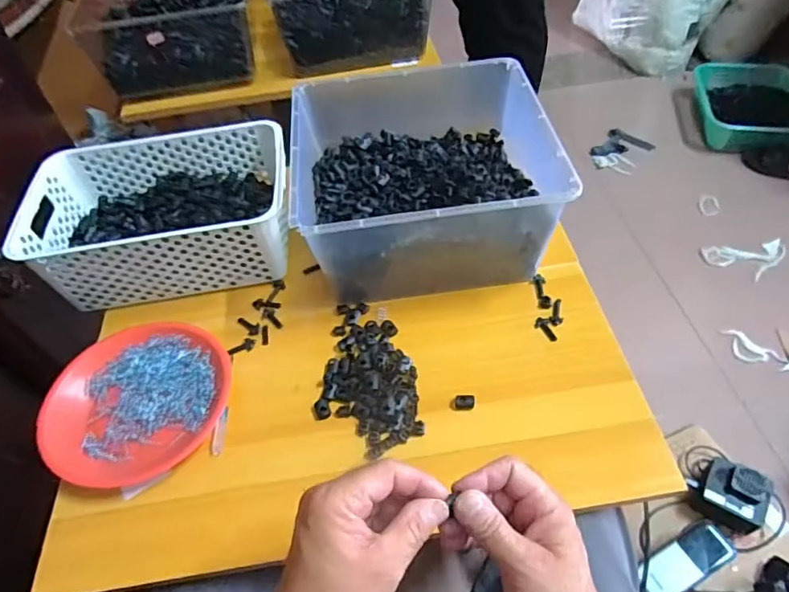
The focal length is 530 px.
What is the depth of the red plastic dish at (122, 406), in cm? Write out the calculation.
Opposite edges: (41, 405), (227, 405)
Physical size ≈ 20.2 cm
Apparent size = 227 - 41 = 186 px
Depth = focal length × physical size / apparent size = 530 × 20.2 / 186 = 57.6 cm
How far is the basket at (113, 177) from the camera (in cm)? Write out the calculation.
Opposite edges: (1, 243), (287, 200)
Physical size ≈ 37.5 cm
Apparent size = √((287 - 1)² + (243 - 200)²) = 289 px
Depth = focal length × physical size / apparent size = 530 × 37.5 / 289 = 68.8 cm
